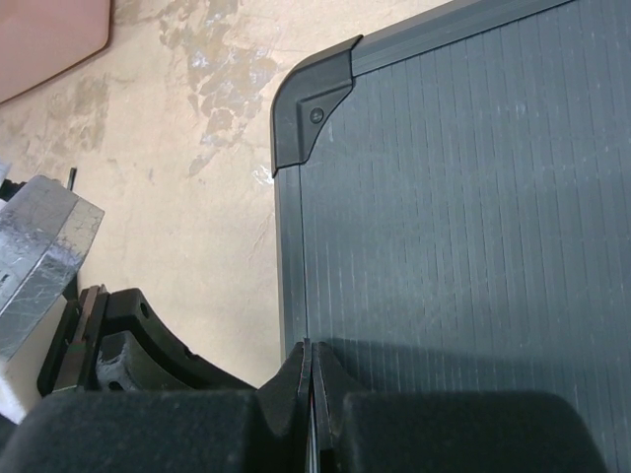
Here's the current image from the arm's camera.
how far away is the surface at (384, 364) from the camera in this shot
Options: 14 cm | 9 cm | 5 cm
14 cm
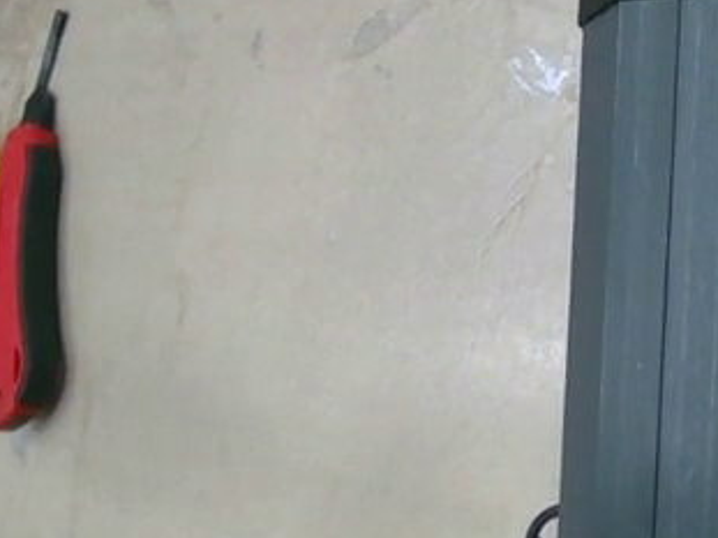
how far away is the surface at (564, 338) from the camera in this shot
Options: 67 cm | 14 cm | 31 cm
31 cm
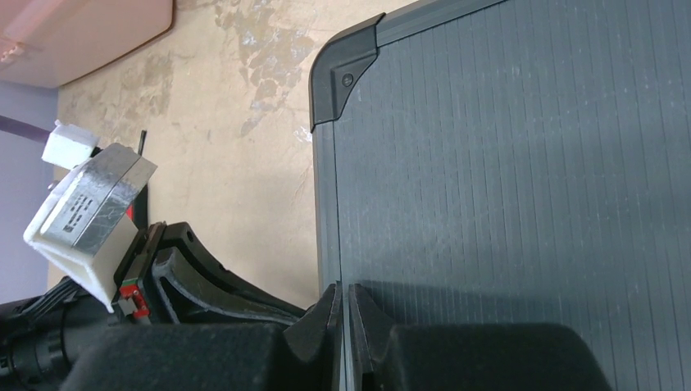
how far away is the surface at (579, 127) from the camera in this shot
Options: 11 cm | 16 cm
11 cm
